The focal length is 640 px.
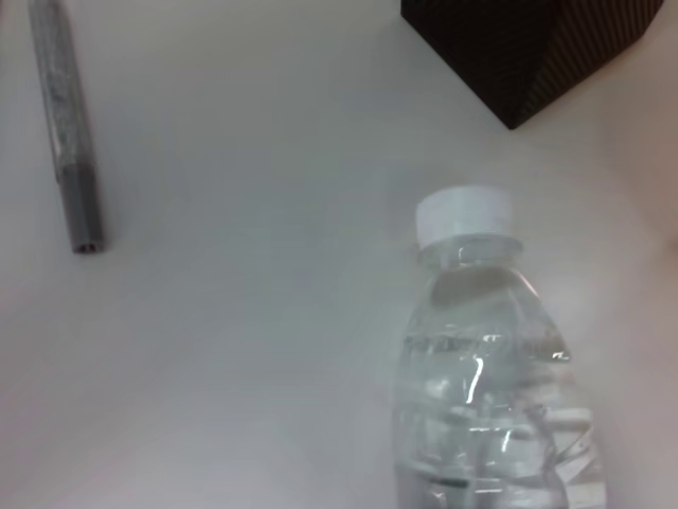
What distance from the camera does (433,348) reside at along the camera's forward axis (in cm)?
21.8

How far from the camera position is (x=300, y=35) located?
0.881ft

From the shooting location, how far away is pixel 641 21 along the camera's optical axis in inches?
9.41

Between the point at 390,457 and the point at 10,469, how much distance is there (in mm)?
131

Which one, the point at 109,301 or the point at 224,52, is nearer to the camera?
the point at 109,301

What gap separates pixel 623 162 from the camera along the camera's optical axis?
0.797 ft

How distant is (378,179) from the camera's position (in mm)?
247

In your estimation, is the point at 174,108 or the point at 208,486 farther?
the point at 174,108

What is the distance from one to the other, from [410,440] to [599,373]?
69mm

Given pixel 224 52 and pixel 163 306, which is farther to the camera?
pixel 224 52

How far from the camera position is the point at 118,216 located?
24.9 cm

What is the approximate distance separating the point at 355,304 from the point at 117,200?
0.10 metres

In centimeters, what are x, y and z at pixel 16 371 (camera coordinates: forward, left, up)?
(23.4, 11.9, -4.2)

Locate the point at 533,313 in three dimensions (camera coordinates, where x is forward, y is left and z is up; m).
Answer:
(0.220, -0.064, -0.020)

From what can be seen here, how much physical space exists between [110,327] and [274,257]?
2.55 inches

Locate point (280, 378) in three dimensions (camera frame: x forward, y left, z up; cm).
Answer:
(22.7, 2.3, -4.3)

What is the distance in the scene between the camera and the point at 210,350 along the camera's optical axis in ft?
0.76

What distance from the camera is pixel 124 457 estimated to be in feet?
0.73

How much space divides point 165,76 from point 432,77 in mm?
109

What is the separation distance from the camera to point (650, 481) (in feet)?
0.69

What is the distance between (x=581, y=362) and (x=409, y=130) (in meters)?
0.11
